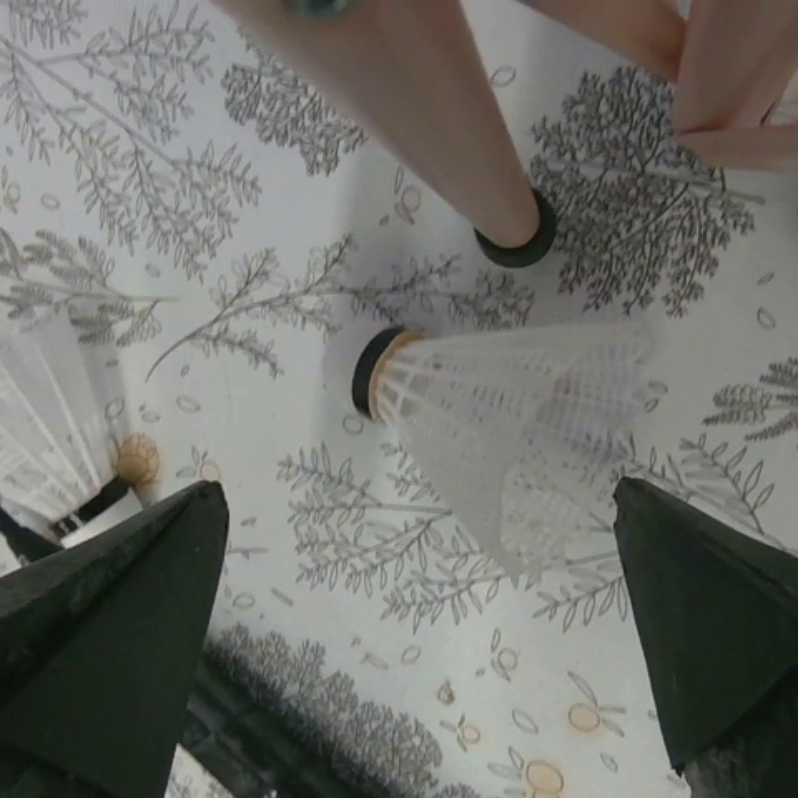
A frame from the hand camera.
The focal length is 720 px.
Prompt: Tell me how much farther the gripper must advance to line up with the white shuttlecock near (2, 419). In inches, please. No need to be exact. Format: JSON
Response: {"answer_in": 2}

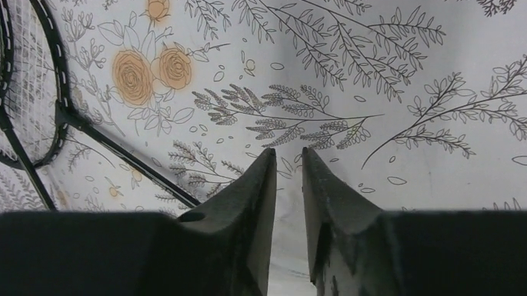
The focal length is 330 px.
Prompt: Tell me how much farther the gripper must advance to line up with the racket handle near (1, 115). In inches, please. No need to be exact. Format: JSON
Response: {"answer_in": 4}

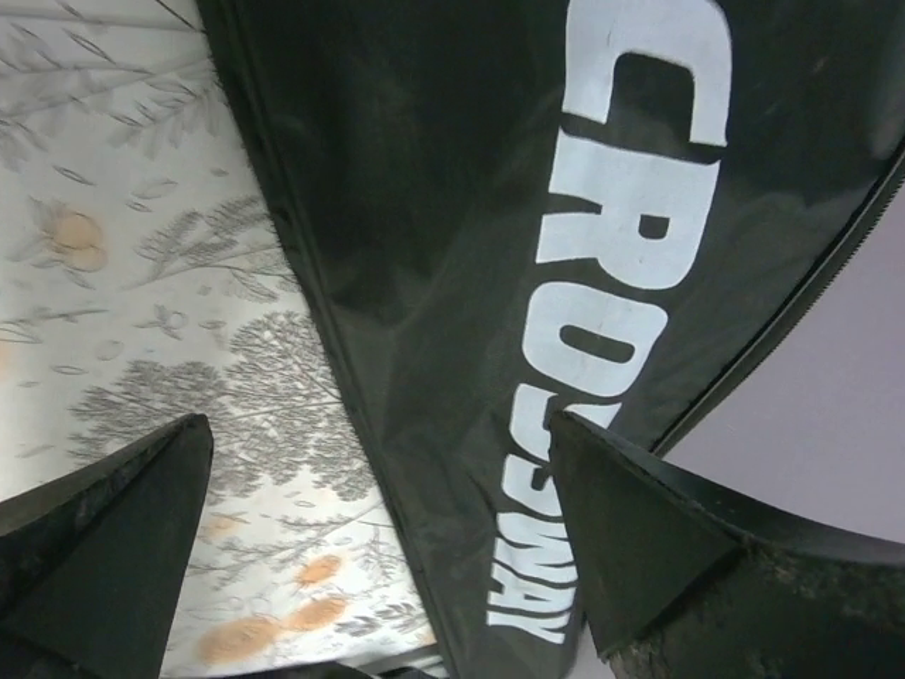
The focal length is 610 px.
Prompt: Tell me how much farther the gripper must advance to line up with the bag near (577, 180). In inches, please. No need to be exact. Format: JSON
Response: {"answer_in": 2}

